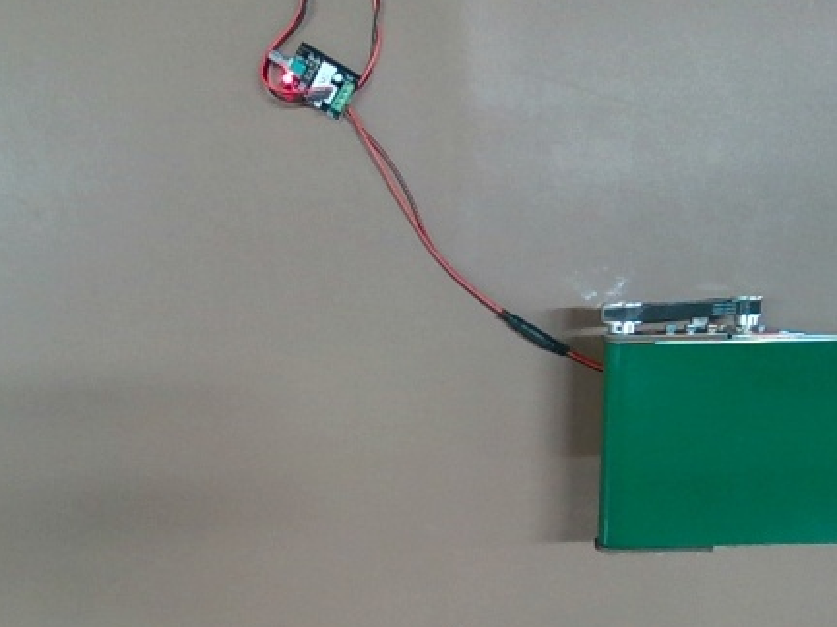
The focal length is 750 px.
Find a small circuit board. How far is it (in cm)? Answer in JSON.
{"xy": [324, 84], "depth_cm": 53.6}
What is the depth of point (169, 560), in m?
0.615
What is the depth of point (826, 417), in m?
0.515
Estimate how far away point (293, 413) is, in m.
0.591
